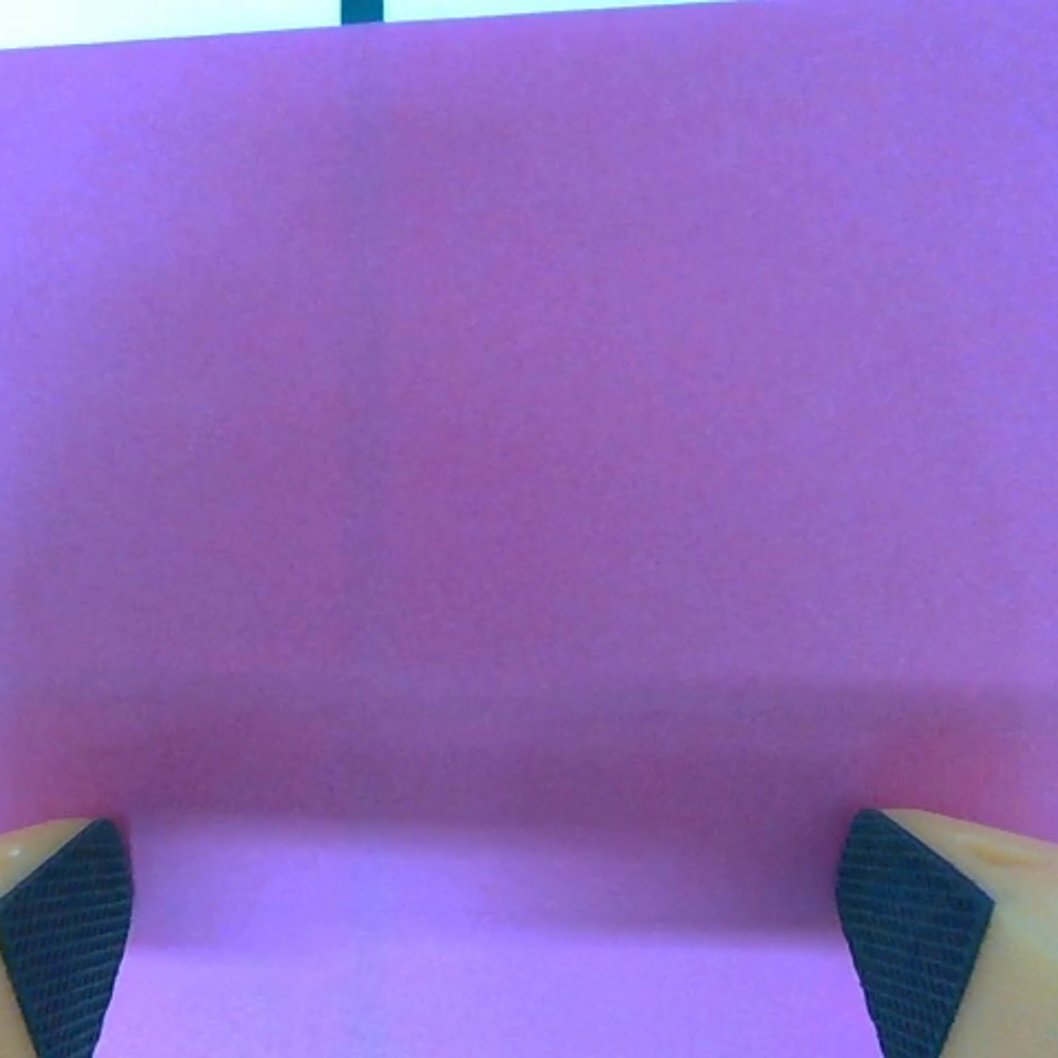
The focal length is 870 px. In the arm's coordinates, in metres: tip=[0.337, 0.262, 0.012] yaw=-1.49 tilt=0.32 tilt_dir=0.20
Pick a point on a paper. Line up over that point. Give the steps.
Paper: pixel (466, 439)
Spot straight below the gripper: (484, 848)
Gap right in the picture ≈ 0.000 m
Gap up in the picture ≈ 0.045 m
Picture right, in the arm's axes = (cos(yaw), sin(yaw)) = (cos(-1.49), sin(-1.49)) = (0.081, -0.997)
Picture up, in the arm's axes = (-sin(yaw), cos(yaw)) = (0.997, 0.081)
Move = gap right × picture right + gap up × picture up = 0.000 × (0.081, -0.997) + 0.045 × (0.997, 0.081) = (0.045, 0.004) m
Goal = tip + move = (0.337, 0.262) + (0.045, 0.004) = (0.382, 0.266) m
Length of the move = √(0.045² + 0.004²) = 0.045 m
Lined up to begin with (within 0.02 m)? 0.045 ≥ 0.02, so no
